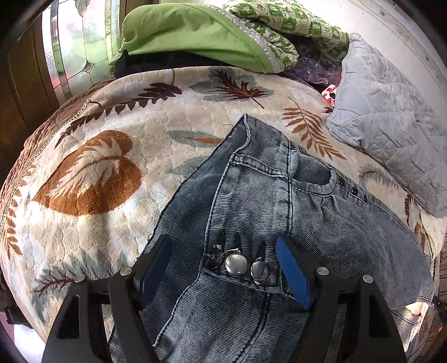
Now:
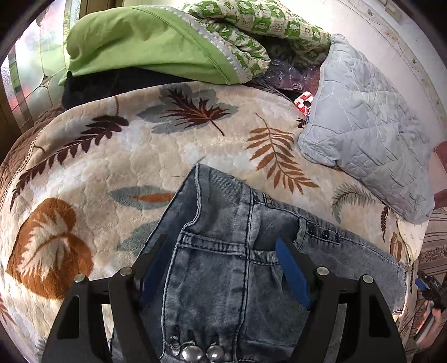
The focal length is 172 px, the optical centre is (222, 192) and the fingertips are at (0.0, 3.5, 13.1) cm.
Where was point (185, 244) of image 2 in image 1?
[236, 162]
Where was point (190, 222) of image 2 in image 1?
[242, 146]
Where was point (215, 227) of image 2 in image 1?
[261, 159]
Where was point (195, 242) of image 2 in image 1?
[246, 160]
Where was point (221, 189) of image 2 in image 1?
[264, 134]
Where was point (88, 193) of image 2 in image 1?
[147, 129]
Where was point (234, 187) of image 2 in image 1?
[275, 134]
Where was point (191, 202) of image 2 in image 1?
[239, 143]
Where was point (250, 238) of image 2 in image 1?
[291, 170]
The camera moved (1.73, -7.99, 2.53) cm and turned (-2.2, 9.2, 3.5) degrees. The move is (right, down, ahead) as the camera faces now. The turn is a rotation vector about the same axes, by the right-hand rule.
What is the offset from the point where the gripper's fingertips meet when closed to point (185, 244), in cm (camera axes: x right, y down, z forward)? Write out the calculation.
Same point in image 1: (236, 162)
Lens distortion: small
Corrected for the turn = (236, 162) rotated by (2.2, -9.2, -3.5) degrees = (206, 155)
Disparity in y = 155 - 244 = -89 px
Pixels from centre = 155 - 192 = -37 px
Depth = (focal length * move down - pixels from centre * move ahead) / disparity = (172 * (-7.99) - (-37) * 2.53) / (-89) = (-1374.28 - (-93.61)) / (-89) = -1280.67 / (-89) = 14.4 cm
Right of the camera: about -3.3 cm
Down from the camera: about 4.6 cm
From the fingertips = (right, down, depth) - fingertips = (-3.3, 4.6, 14.4) - (0.0, 3.5, 13.1) = (-3.3, 1.1, 1.3) cm
Would closing now pinch that exact spot? maybe
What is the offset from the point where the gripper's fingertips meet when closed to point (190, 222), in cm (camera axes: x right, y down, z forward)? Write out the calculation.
Same point in image 1: (242, 146)
Lens distortion: small
Corrected for the turn = (242, 146) rotated by (2.2, -9.2, -3.5) degrees = (211, 139)
Disparity in y = 139 - 222 = -83 px
Pixels from centre = 139 - 192 = -53 px
Depth = (focal length * move down - pixels from centre * move ahead) / disparity = (172 * (-7.99) - (-53) * 2.53) / (-83) = (-1374.28 - (-134.09)) / (-83) = -1240.19 / (-83) = 14.9 cm
Right of the camera = (x - centre x) * depth / focal length = (190 - 222) * 14.9 / 172 = -2.8 cm
Down from the camera = (y - centre y) * depth / focal length = (222 - 192) * 14.9 / 172 = 2.6 cm
From the fingertips = (right, down, depth) - fingertips = (-2.8, 2.6, 14.9) - (0.0, 3.5, 13.1) = (-2.8, -0.9, 1.8) cm
Would closing now pinch that exact spot? no
